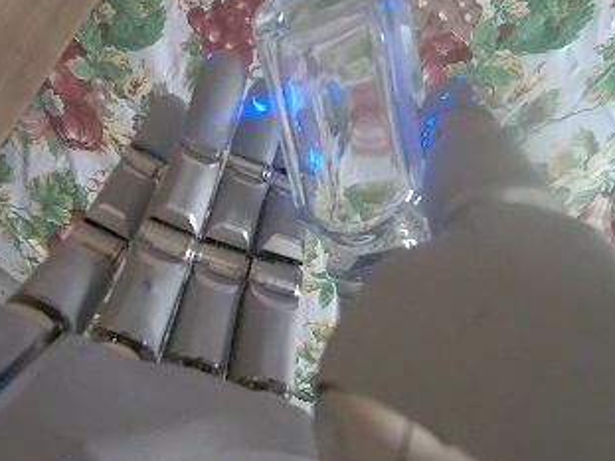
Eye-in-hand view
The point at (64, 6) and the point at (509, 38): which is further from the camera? The point at (509, 38)
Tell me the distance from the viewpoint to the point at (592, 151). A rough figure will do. 53 centimeters
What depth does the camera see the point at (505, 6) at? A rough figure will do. 47 centimeters
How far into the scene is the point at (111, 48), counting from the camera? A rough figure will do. 48 centimeters
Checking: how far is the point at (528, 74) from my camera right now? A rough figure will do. 50 centimeters
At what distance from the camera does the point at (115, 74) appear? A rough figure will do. 50 centimeters
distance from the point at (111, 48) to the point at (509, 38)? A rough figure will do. 42 centimeters
